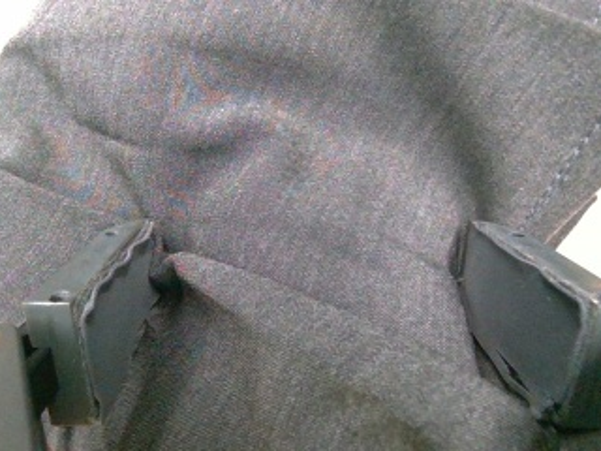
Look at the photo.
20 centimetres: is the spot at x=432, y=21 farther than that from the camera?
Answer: no
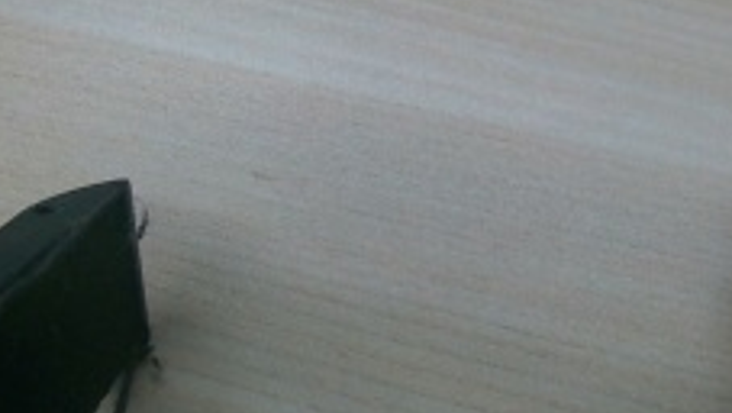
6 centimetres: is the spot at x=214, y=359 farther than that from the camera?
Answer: yes
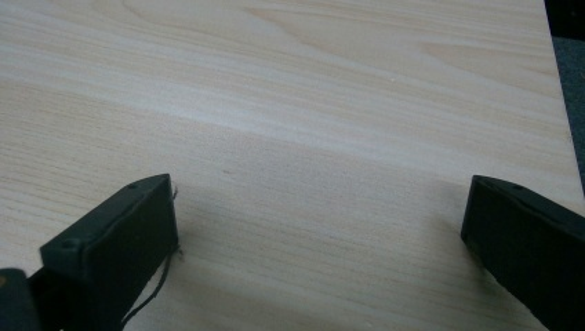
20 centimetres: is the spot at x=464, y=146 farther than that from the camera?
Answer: no
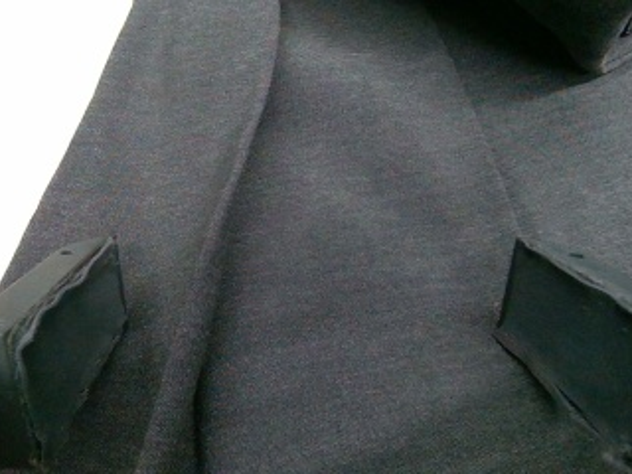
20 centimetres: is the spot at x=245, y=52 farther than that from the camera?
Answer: no
